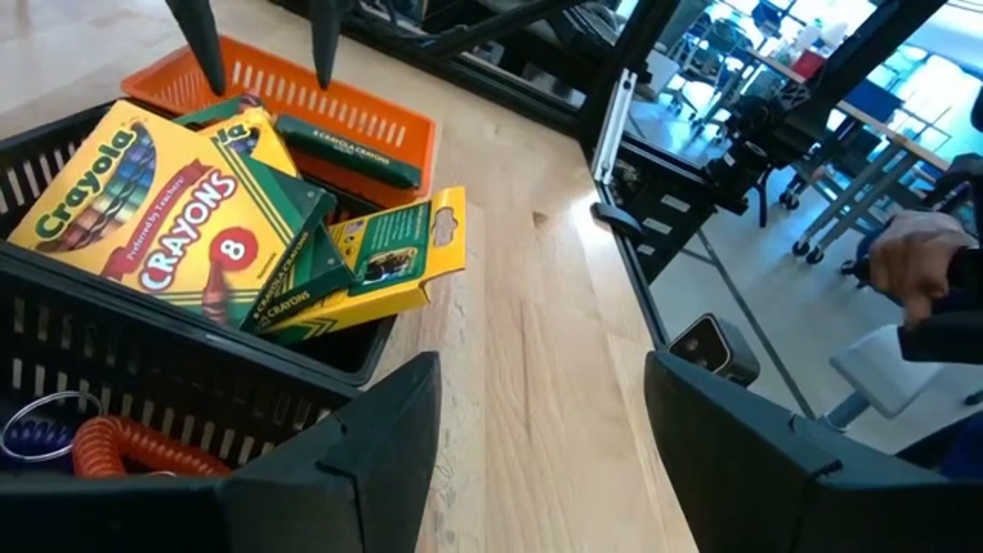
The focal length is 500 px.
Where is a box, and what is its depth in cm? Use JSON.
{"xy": [162, 212], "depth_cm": 18.8}
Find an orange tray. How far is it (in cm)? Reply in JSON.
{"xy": [354, 114], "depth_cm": 34.7}
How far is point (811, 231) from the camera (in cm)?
373.4
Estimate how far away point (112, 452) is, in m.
0.160
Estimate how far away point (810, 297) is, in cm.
314.7
